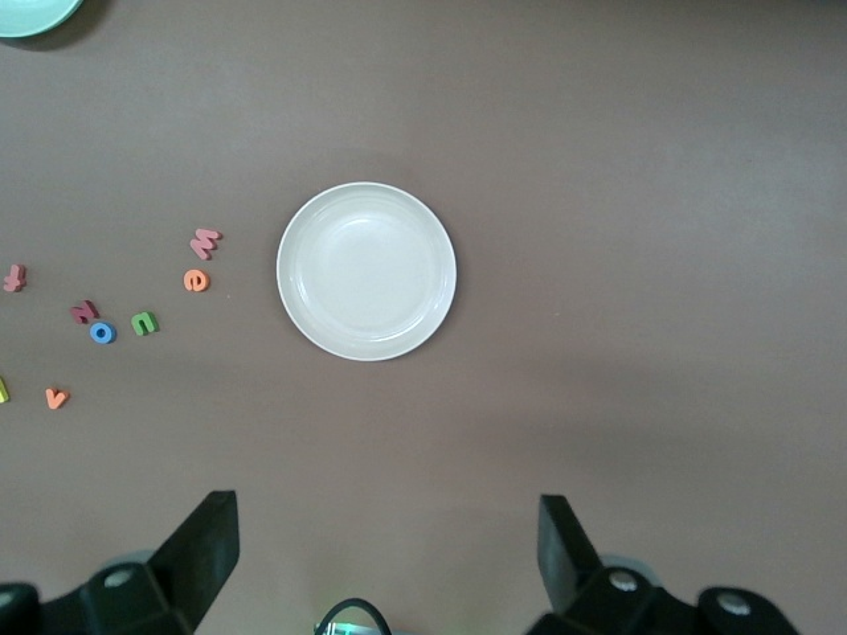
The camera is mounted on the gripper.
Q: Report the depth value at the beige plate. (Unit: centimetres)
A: 58.7
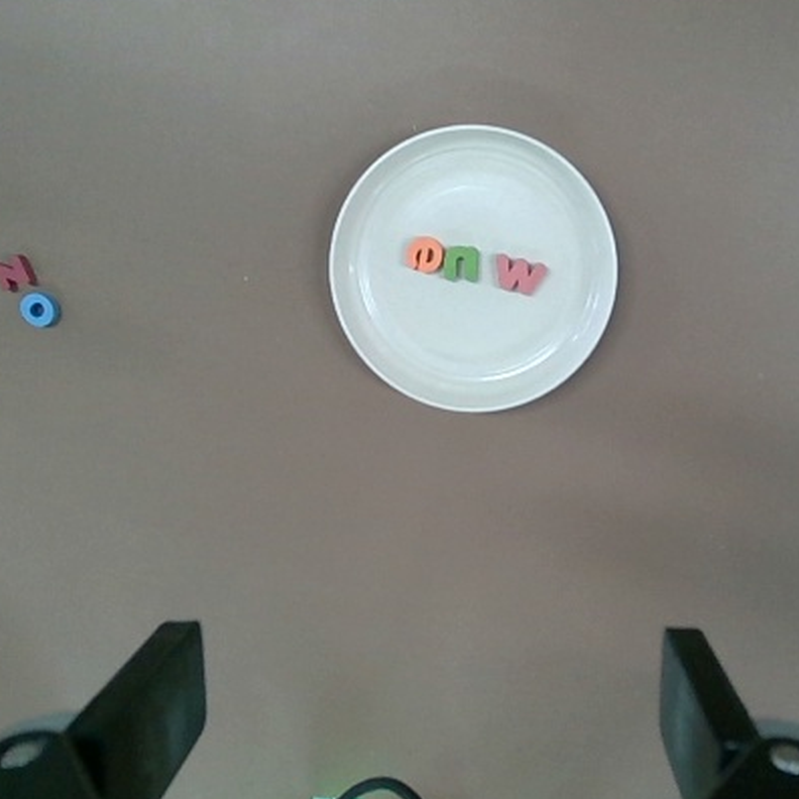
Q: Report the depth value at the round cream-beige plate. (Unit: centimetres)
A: 57.4
